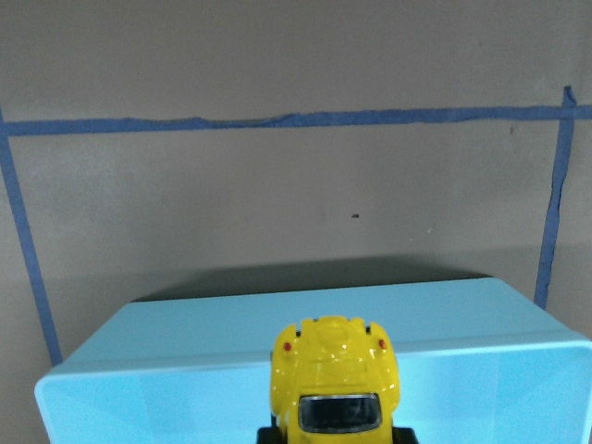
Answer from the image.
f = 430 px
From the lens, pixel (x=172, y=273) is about 33.5 cm away.
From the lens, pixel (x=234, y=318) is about 29.6 cm away.
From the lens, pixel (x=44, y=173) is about 31.1 cm away.
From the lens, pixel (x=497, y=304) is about 28.6 cm away.
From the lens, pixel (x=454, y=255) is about 32.9 cm away.
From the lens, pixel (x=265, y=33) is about 28.1 cm away.
